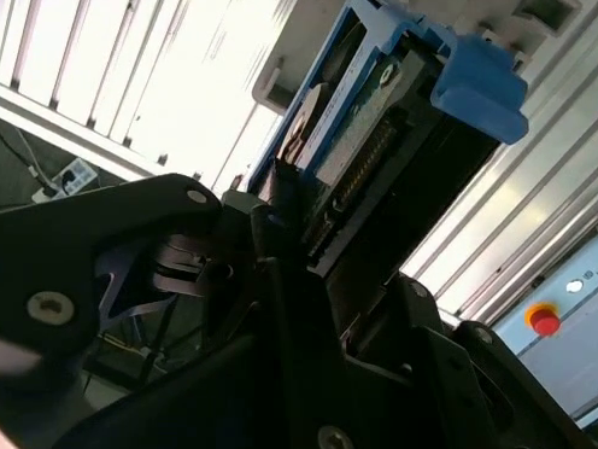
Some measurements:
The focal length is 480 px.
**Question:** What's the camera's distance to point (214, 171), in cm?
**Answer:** Roughly 51.5 cm

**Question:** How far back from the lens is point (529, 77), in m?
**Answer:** Roughly 0.459 m

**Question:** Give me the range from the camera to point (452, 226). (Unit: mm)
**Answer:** Roughly 540 mm

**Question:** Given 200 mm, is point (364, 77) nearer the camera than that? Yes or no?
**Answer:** Yes

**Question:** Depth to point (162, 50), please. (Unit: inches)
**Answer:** Roughly 18.0 in

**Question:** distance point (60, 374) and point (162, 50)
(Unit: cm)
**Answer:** Roughly 44.5 cm

